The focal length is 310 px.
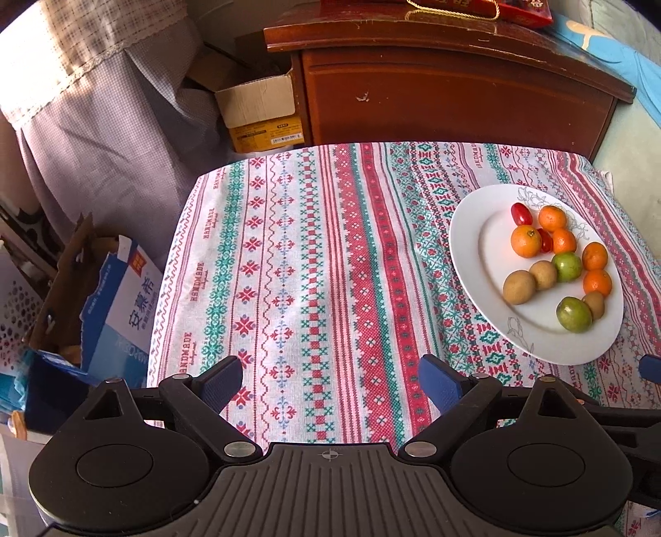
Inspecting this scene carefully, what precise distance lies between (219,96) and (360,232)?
0.346m

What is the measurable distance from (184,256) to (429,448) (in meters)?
0.290

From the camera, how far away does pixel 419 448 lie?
0.200ft

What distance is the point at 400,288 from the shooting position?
0.250 metres

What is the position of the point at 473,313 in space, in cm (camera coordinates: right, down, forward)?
(11.5, 2.3, 23.2)

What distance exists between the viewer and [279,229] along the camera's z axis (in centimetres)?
29.7

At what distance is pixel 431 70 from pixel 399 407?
334 mm

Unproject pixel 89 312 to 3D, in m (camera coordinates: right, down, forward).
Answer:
(-0.335, 0.037, 0.329)

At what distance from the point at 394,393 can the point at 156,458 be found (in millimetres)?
181

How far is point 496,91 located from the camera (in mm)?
275

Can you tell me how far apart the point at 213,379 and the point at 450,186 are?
301 millimetres

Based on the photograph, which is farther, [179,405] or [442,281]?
[442,281]

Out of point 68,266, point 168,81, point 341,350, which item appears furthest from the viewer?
point 68,266

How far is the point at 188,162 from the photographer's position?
1.458 ft

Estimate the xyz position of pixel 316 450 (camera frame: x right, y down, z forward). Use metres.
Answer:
(-0.003, 0.036, 0.061)

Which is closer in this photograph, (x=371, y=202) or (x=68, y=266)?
(x=371, y=202)

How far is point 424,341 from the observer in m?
0.224

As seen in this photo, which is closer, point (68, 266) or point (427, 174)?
point (427, 174)

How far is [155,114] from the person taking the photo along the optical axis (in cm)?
34.6

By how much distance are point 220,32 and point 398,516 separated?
81.8 centimetres

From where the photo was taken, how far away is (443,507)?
0.139 ft

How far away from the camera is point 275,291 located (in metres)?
0.258

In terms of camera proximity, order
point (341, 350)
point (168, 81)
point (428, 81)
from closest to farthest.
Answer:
point (341, 350) < point (428, 81) < point (168, 81)
